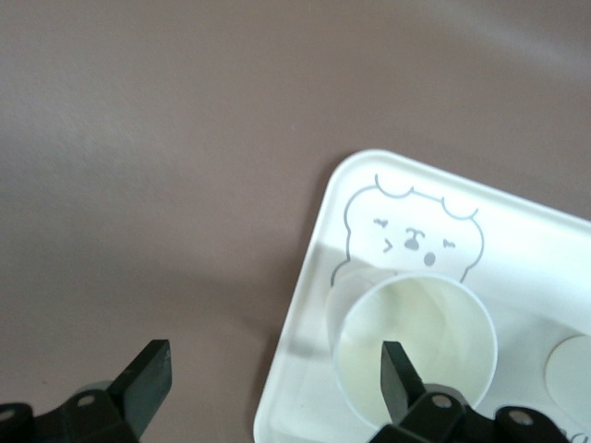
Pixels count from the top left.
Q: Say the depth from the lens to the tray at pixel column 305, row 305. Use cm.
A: Its depth is about 23.5 cm.
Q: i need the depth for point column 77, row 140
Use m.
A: Somewhere near 0.224 m.
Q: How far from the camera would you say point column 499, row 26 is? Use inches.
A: Depth: 9.8 in.
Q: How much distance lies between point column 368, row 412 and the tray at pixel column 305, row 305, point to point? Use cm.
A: Just about 7.5 cm.
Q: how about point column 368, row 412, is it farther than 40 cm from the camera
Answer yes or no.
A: no
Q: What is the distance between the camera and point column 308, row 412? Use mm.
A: Depth: 237 mm.
